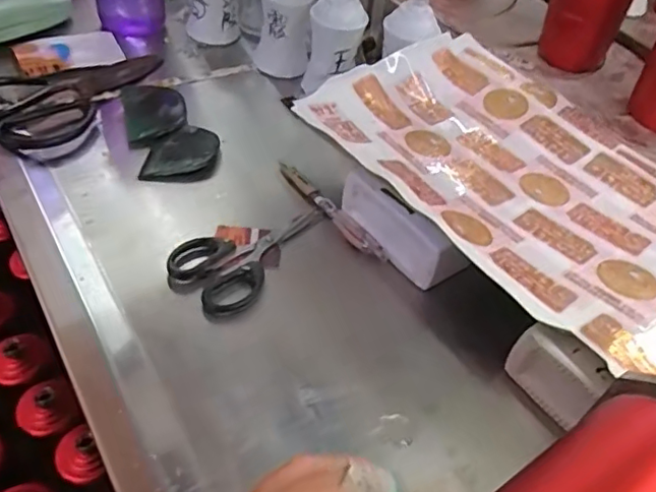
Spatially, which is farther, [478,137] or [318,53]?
[318,53]

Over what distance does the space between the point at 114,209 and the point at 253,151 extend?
0.470 feet

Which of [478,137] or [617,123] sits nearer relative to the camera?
[478,137]

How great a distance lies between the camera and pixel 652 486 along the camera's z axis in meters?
0.224

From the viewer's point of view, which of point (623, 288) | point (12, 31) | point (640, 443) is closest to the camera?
point (640, 443)

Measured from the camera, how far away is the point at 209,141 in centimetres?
53.5

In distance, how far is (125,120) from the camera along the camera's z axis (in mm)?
547

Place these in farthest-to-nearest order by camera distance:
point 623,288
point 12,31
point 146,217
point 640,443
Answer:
point 12,31 → point 146,217 → point 623,288 → point 640,443

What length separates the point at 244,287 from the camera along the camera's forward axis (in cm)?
42.9

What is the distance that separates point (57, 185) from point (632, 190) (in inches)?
18.22

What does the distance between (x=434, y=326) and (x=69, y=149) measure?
337 millimetres

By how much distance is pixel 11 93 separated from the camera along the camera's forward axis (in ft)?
1.796

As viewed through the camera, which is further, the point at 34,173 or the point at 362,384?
the point at 34,173

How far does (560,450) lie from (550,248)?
0.202 m

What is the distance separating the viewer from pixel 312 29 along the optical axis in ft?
1.941

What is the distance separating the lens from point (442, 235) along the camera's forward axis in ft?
1.364

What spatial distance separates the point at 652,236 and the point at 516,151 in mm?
129

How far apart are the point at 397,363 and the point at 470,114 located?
24.8 centimetres

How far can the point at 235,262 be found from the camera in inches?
17.51

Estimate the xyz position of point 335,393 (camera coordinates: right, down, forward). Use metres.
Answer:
(0.005, 0.096, 0.386)

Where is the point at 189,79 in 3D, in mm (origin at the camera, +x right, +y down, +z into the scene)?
(-142, -171, 617)

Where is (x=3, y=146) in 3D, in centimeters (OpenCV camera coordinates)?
(-26.6, -8.1, 49.9)

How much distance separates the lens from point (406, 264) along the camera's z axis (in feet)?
1.462
